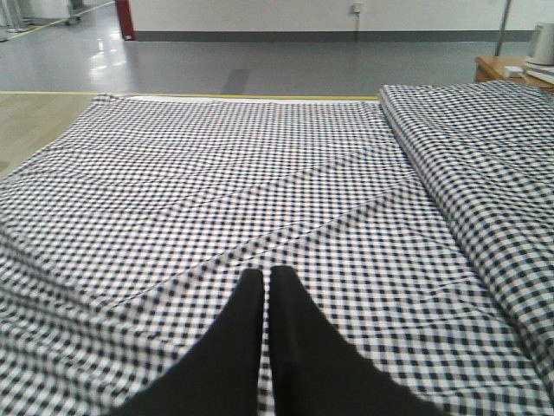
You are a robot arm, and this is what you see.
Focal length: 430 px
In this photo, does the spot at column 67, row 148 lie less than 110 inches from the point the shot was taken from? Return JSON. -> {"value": true}
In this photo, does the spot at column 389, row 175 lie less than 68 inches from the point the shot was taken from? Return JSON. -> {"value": true}
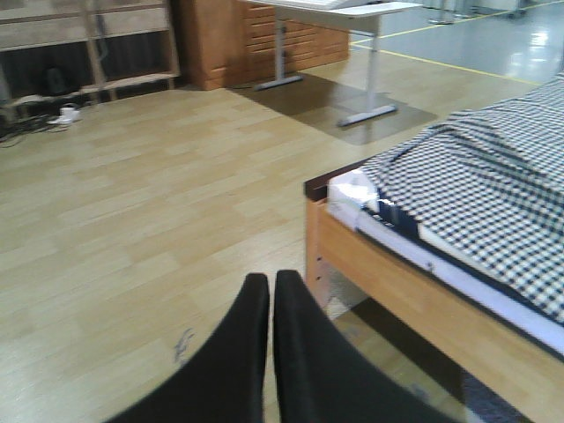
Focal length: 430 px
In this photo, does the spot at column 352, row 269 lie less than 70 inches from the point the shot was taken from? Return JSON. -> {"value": true}
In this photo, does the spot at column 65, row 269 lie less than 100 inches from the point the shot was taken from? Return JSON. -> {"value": true}
